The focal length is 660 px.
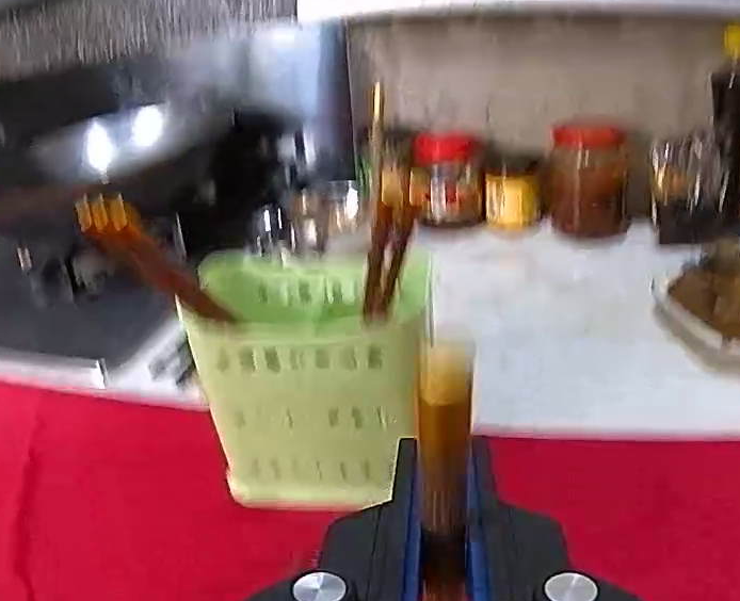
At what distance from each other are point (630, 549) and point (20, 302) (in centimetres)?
71.1

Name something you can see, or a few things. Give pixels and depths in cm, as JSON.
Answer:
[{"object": "white counter", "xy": [568, 339], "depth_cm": 55.6}]

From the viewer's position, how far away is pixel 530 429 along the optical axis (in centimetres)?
45.2

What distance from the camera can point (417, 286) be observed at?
0.376 metres

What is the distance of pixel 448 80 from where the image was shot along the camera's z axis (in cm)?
77.9

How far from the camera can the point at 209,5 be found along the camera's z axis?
0.814 m

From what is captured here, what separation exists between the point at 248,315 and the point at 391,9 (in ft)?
1.250

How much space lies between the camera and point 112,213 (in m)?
0.278

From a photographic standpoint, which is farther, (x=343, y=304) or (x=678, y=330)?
(x=678, y=330)

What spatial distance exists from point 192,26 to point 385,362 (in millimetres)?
682

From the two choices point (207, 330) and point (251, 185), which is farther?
point (251, 185)

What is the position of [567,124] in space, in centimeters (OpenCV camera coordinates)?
(23.9, -21.7, 76.1)

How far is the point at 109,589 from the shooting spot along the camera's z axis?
1.151 ft

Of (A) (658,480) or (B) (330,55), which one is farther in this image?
(B) (330,55)

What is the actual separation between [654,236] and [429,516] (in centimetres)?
73.0

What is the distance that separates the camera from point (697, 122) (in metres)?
0.709

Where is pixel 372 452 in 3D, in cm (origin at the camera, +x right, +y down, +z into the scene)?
(0.1, 9.0, 38.6)

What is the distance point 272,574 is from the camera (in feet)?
1.169
